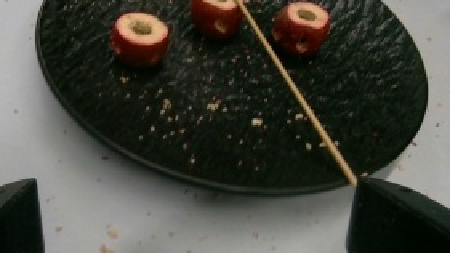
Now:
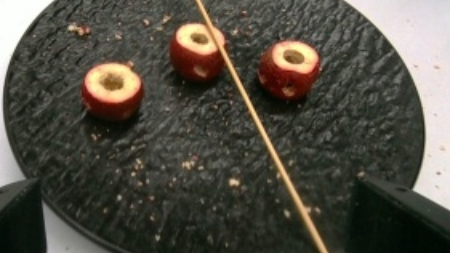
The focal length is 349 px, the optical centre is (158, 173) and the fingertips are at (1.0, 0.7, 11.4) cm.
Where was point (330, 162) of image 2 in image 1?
[343, 107]
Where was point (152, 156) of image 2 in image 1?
[178, 98]
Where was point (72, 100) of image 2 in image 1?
[100, 47]
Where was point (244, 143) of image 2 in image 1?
[262, 91]
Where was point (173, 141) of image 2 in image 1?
[197, 88]
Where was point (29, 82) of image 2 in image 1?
[59, 28]
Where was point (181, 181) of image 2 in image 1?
[208, 120]
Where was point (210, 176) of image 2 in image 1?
[234, 117]
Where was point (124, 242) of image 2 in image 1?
[161, 162]
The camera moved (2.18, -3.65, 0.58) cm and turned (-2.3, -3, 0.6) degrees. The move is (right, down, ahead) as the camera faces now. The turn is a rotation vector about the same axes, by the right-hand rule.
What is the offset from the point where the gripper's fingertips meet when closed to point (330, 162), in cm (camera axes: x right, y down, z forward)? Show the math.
Same point in image 1: (343, 107)
Lens distortion: small
Without the rotation = (343, 107) rotated by (2.3, 3, -0.6) degrees = (368, 88)
Parallax in y = 88 - 162 = -74 px
Pixels from centre = 88 - 173 = -85 px
Depth = (focal length * move down - pixels from centre * move ahead) / parallax = (349 * (-3.65) - (-85) * 0.58) / (-74) = (-1273.85 - (-49.3)) / (-74) = -1224.55 / (-74) = 16.5 cm
Right of the camera = (x - centre x) * depth / focal length = (330 - 158) * 16.5 / 349 = 8.1 cm
Down from the camera = (y - centre y) * depth / focal length = (162 - 173) * 16.5 / 349 = -0.5 cm
From the fingertips = (right, down, depth) - fingertips = (8.1, -0.5, 16.5) - (1.0, 0.7, 11.4) = (7.1, -1.2, 5.1) cm
Between the fingers? no
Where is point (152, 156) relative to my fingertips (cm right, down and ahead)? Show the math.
Same point in image 1: (178, 98)
Lens distortion: small
Without the rotation = (178, 98) rotated by (2.3, 3, -0.6) degrees = (196, 83)
Parallax in y = 83 - 156 = -73 px
Pixels from centre = 83 - 173 = -90 px
Depth = (focal length * move down - pixels from centre * move ahead) / parallax = (349 * (-3.65) - (-90) * 0.58) / (-73) = (-1273.85 - (-52.2)) / (-73) = -1221.65 / (-73) = 16.7 cm
Right of the camera = (x - centre x) * depth / focal length = (152 - 158) * 16.7 / 349 = -0.3 cm
Down from the camera = (y - centre y) * depth / focal length = (156 - 173) * 16.7 / 349 = -0.8 cm
From the fingertips = (right, down, depth) - fingertips = (-0.3, -0.8, 16.7) - (1.0, 0.7, 11.4) = (-1.3, -1.5, 5.3) cm
Between the fingers? no
